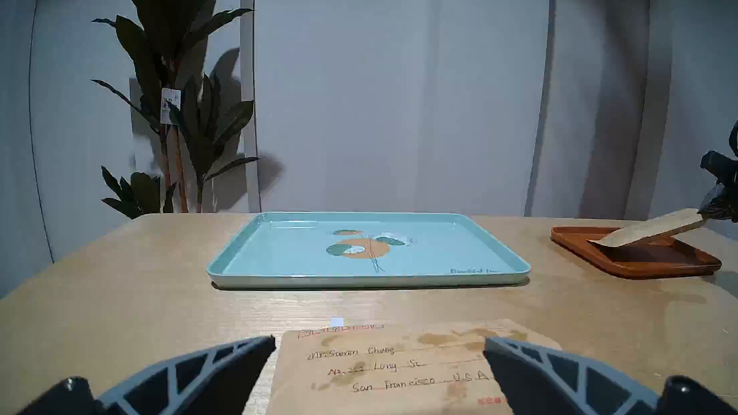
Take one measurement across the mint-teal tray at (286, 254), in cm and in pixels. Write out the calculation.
True span ≈ 34.4 cm
Edge pixels: (220, 251), (510, 248)
Span in the image = √((510 − 220)² + (251 − 248)²) = 290 px
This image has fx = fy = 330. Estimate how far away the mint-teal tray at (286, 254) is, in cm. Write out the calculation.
Distance from the camera = focal length × true span / span in the image = 330 × 34.4 / 290 = 39.1 cm
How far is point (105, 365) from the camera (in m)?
0.193
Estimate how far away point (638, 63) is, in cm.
155.6
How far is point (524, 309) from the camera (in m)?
0.296
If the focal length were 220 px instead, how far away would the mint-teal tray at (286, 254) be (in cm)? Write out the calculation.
Distance from the camera = focal length × true span / span in the image = 220 × 34.4 / 290 = 26.1 cm
